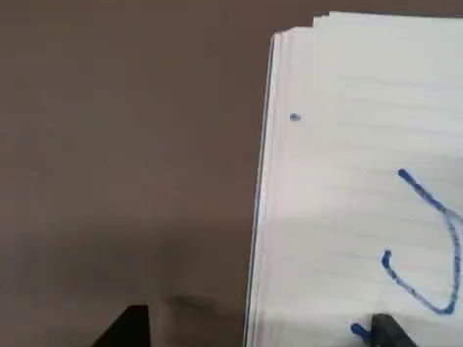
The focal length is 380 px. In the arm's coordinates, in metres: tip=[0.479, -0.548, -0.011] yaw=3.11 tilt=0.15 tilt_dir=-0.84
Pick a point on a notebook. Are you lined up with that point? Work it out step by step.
Notebook: pixel (427, 188)
Where the gripper would land: (263, 312)
Offset right in the picture ≈ 0.062 m
Offset up in the picture ≈ 0.051 m
Picture right, in the arm's axes = (cos(yaw), sin(yaw)) = (cos(3.11), sin(3.11)) = (-1.000, 0.032)
Picture up, in the arm's axes = (-sin(yaw), cos(yaw)) = (-0.032, -1.000)
Move = offset right × picture right + offset up × picture up = 0.062 × (-1.000, 0.032) + 0.051 × (-0.032, -1.000) = (-0.064, -0.049) m
New position = tip + move = (0.479, -0.548) + (-0.064, -0.049) = (0.415, -0.597) m
Length of the move = √((-0.064)² + (-0.049)²) = 0.081 m
Lined up (within 0.02 m)? 0.081 ≥ 0.02, so no
